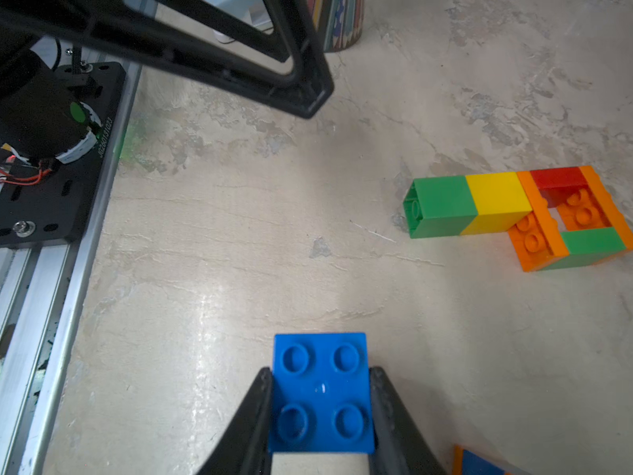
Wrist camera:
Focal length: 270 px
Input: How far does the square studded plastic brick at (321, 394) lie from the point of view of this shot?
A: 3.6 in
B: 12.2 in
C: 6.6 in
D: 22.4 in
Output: A
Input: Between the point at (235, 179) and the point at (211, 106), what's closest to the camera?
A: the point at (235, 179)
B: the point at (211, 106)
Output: A
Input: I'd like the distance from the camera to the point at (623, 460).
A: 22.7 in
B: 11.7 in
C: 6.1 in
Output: C
